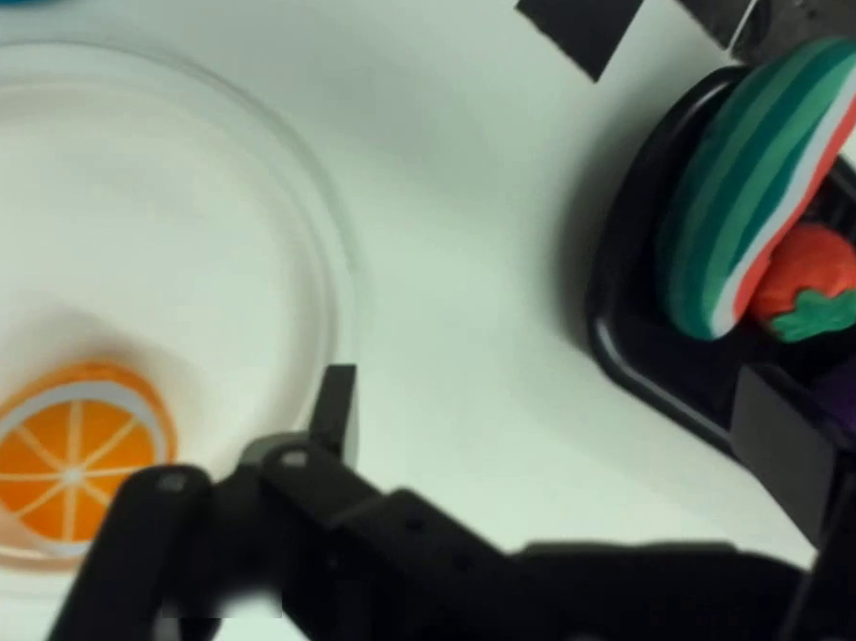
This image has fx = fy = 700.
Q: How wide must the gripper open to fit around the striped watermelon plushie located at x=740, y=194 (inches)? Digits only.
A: 1.8
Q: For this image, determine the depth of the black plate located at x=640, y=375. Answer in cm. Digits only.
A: 29.7
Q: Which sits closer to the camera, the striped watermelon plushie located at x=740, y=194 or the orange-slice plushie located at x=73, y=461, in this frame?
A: orange-slice plushie
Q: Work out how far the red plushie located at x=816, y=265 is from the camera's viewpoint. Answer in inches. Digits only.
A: 12.4
